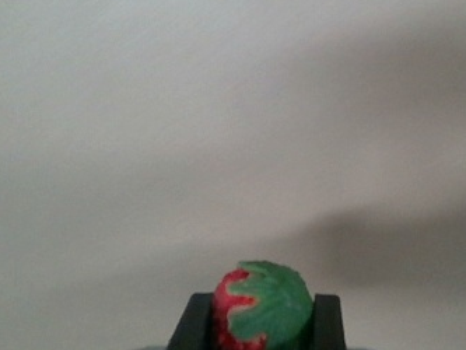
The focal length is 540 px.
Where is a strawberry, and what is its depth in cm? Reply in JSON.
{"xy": [263, 324], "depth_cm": 13.5}
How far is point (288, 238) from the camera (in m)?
0.205
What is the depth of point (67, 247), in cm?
21.6
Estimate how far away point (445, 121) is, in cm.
18.8
